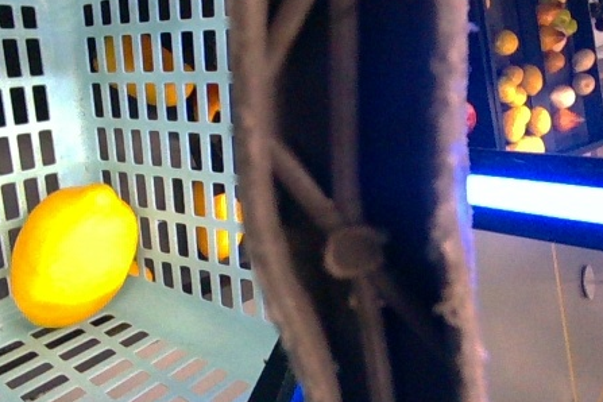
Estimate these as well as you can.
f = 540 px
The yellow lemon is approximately 81 millimeters in width.
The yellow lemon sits 297 millimeters from the camera.
